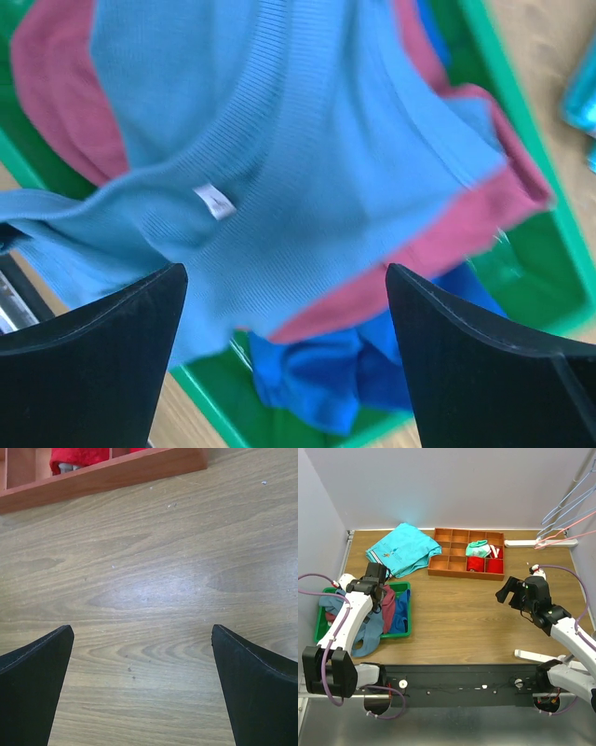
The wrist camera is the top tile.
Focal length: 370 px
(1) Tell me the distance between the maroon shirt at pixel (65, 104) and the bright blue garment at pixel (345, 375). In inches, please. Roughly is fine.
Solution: 9 inches
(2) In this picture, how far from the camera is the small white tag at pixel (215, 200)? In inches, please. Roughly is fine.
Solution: 6 inches
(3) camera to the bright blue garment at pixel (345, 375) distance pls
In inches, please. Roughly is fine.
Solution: 10 inches
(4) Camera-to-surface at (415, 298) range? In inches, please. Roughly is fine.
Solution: 5 inches
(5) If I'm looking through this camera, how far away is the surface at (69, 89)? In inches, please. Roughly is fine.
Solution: 7 inches
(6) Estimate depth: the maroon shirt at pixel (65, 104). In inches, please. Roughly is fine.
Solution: 7 inches
